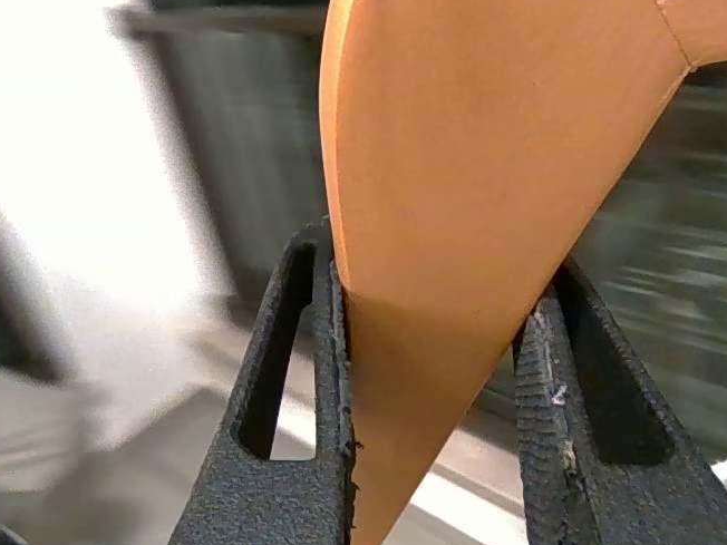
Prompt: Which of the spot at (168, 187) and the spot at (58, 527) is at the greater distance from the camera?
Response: The spot at (168, 187) is farther.

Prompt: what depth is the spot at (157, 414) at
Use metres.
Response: I'd estimate 2.05 m.

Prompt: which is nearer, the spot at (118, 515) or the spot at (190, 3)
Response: Looks like the spot at (190, 3).

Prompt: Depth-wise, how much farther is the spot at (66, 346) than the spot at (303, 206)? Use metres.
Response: Just about 0.32 m.

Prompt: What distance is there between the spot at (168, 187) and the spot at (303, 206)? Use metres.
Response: Looks like 0.52 m.

